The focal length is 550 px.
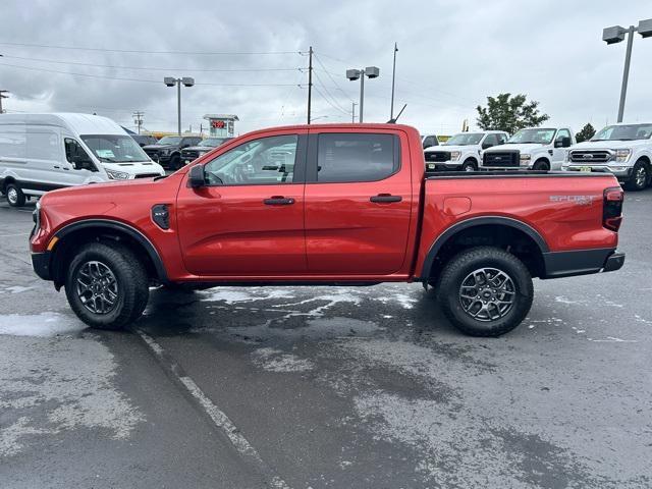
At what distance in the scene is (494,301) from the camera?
15.9 ft

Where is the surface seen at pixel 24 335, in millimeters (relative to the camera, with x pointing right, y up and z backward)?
(-2704, -819, -4938)

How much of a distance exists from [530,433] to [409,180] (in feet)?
7.40

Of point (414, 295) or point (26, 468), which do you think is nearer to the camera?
point (26, 468)

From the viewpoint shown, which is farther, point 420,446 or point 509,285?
point 509,285

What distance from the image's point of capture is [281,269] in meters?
4.84

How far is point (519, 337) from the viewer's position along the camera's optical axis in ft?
16.1

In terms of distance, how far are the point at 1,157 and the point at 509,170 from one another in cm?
1331

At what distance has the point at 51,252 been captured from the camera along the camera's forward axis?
4.98 m

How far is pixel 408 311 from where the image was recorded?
574 cm

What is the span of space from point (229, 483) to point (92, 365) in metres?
2.05

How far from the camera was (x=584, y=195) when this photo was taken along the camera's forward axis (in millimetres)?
4664

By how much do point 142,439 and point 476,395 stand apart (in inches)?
85.4

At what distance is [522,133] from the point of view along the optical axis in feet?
63.9

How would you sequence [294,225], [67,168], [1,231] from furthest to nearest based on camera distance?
1. [67,168]
2. [1,231]
3. [294,225]

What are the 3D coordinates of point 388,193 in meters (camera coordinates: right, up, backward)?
(0.53, 0.44, -4.65)

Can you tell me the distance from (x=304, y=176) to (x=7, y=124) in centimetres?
1229

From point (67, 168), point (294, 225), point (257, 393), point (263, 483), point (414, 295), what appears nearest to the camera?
point (263, 483)

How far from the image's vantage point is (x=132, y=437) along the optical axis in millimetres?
3213

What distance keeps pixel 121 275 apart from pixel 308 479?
2864 mm

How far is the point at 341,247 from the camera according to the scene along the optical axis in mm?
4730

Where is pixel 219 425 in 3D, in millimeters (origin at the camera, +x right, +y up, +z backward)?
(-645, -1096, -3332)

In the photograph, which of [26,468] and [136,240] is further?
[136,240]
